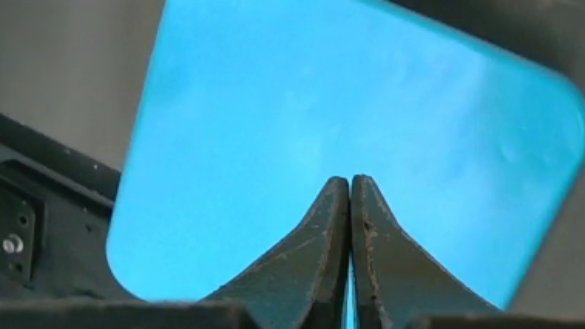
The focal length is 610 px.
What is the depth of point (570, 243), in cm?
29.2
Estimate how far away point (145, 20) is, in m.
0.356
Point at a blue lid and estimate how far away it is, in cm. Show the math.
Position in the image: (292, 79)
Edges: (140, 106), (550, 220)
Span in pixels = sqrt((550 - 140)^2 + (220 - 106)^2) = 426 px
Physical span: about 18.7 cm
Depth = focal length * physical span / span in pixels = 610 * 18.7 / 426 = 26.8 cm
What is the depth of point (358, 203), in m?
0.121
